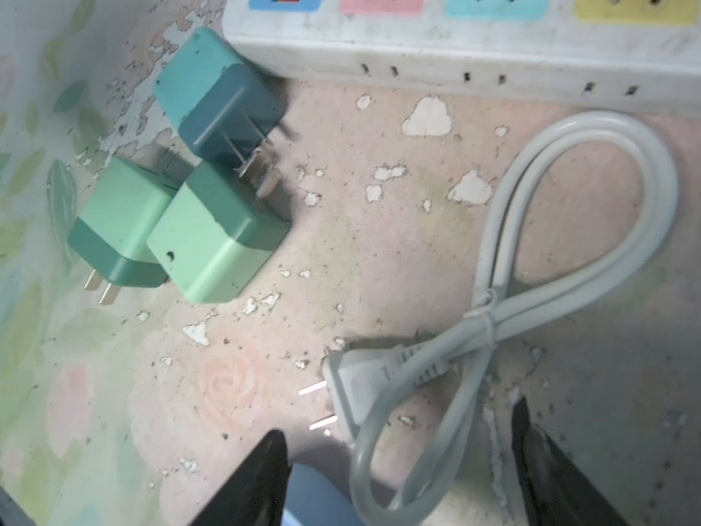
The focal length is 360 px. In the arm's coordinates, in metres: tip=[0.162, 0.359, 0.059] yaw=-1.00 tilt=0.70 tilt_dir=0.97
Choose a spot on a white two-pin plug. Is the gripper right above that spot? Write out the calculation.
White two-pin plug: at (355, 392)
Spot straight below the gripper: (432, 401)
Error right in the picture ≈ -0.025 m
Error up in the picture ≈ 0.005 m
Picture right, in the arm's axes = (cos(yaw), sin(yaw)) = (cos(-1.00), sin(-1.00)) = (0.540, -0.841)
Picture up, in the arm's axes = (-sin(yaw), cos(yaw)) = (0.841, 0.540)
Move = error right * picture right + error up * picture up = -0.025 * (0.540, -0.841) + 0.005 * (0.841, 0.540) = (-0.009, 0.024) m
New position = tip + move = (0.162, 0.359) + (-0.009, 0.024) = (0.153, 0.383) m
Length of the move = sqrt((-0.009)^2 + 0.024^2) = 0.026 m
Lined up (within 0.02 m)? 0.026 >= 0.02, so no
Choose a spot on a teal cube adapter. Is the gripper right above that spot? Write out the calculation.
Teal cube adapter: at (212, 102)
Spot straight below the gripper: (432, 401)
Error right in the picture ≈ -0.088 m
Error up in the picture ≈ 0.115 m
Picture right, in the arm's axes = (cos(yaw), sin(yaw)) = (cos(-1.00), sin(-1.00)) = (0.540, -0.841)
Picture up, in the arm's axes = (-sin(yaw), cos(yaw)) = (0.841, 0.540)
Move = error right * picture right + error up * picture up = -0.088 * (0.540, -0.841) + 0.115 * (0.841, 0.540) = (0.049, 0.136) m
New position = tip + move = (0.162, 0.359) + (0.049, 0.136) = (0.211, 0.495) m
Length of the move = sqrt(0.049^2 + 0.136^2) = 0.145 m
Lined up (within 0.02 m)? 0.145 >= 0.02, so no
